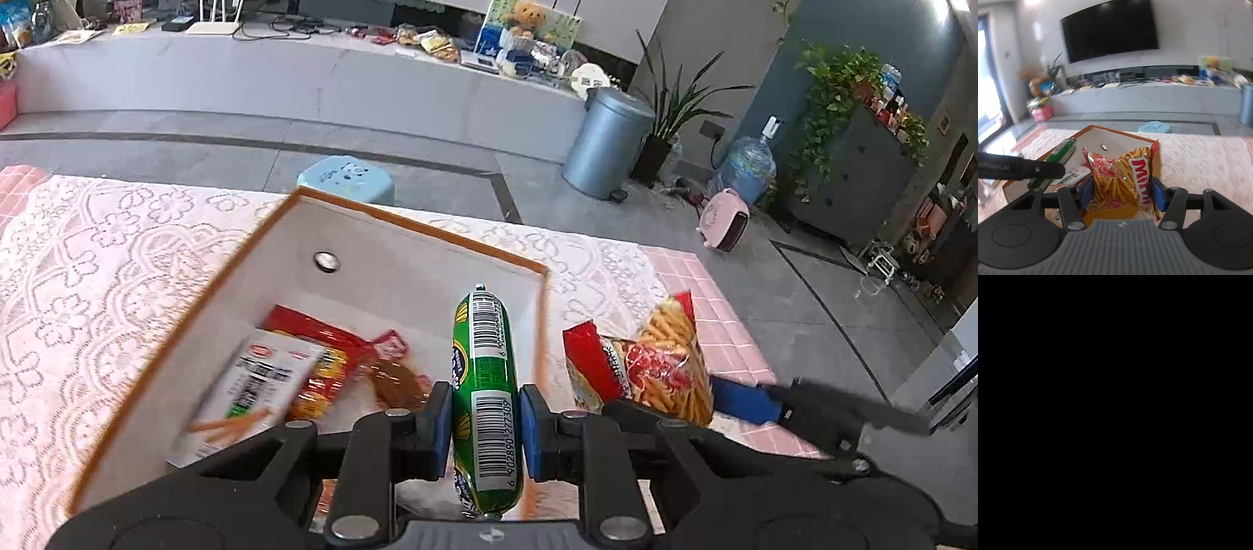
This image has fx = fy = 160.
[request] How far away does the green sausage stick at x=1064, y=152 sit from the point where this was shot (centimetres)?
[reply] 19.4
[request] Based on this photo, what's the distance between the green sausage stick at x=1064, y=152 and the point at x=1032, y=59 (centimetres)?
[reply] 280.4
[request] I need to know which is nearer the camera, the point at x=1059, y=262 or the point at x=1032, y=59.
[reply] point at x=1059, y=262
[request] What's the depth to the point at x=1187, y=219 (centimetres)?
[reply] 26.2
